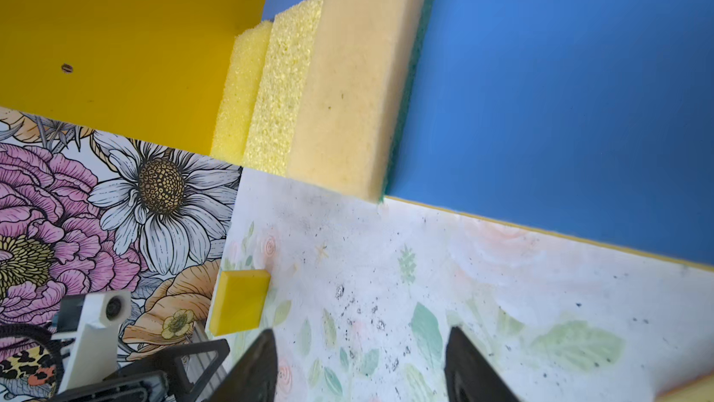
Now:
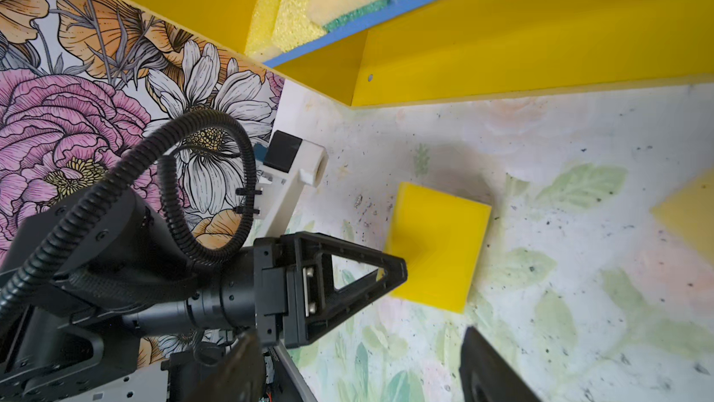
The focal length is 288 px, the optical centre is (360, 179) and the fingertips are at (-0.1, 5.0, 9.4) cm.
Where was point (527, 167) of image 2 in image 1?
[521, 306]
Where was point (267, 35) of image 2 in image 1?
[237, 154]
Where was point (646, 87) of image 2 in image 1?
[639, 255]
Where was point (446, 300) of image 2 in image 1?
out of view
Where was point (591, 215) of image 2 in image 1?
[590, 379]
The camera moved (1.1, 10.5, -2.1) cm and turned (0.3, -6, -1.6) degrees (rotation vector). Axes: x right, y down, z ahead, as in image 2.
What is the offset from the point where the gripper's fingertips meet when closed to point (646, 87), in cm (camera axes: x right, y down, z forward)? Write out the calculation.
In image 1: (639, 255)
Lens distortion: small
Corrected for the turn = (639, 255) rotated by (-0.3, 6, 1.6) degrees = (702, 275)
Parallax in y = 275 - 87 = 188 px
Pixels from centre = 275 - 179 = 96 px
Depth = (focal length × move down - pixels from centre × move ahead) / parallax = (288 × 10.5 - 96 × (-2.1)) / 188 = (3024 - (-201.6)) / 188 = 3225.6 / 188 = 17.2 cm
Right of the camera ≈ 17.1 cm
Down from the camera ≈ -5.2 cm
Offset = (right, down, depth) - fingertips = (17.1, -5.2, 17.2) - (-0.1, 5.0, 9.4) = (17.2, -10.2, 7.8) cm
Between the fingers? no
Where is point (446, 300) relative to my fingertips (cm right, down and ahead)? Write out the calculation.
In image 1: out of view, so can't triangulate
Depth ≈ 22.5 cm
Right of the camera ≈ 6.7 cm
Down from the camera ≈ 8.8 cm
Offset = (right, down, depth) - fingertips = (6.7, 8.8, 22.5) - (-0.1, 5.0, 9.4) = (6.8, 3.8, 13.1) cm
Between the fingers? no
